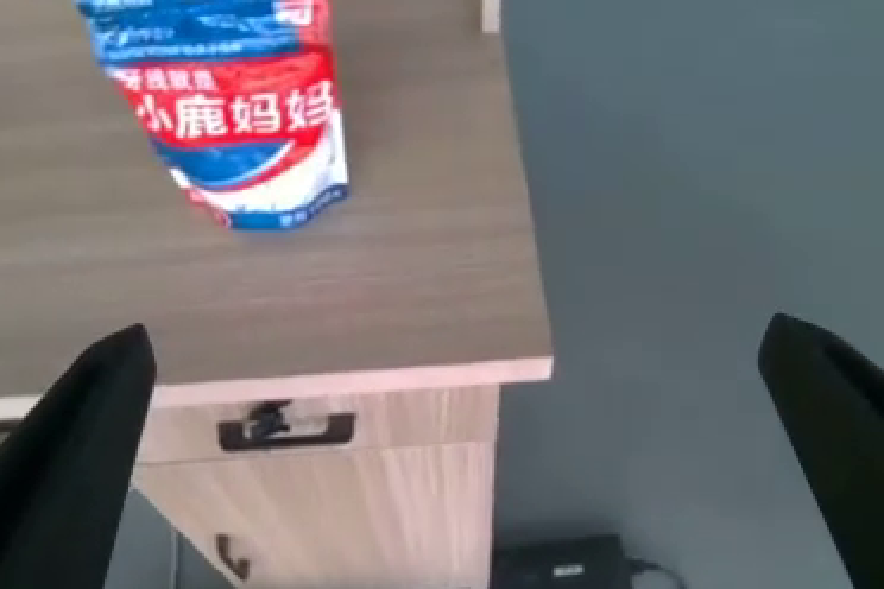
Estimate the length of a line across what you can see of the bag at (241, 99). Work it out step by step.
True size ≈ 13.5 cm
Opposite edges: (135, 112), (336, 88)
Size in the image = √((336 − 135)² + (112 − 88)²) = 202 px
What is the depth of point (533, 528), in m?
1.209
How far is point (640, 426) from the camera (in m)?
1.289
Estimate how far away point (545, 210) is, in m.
1.503
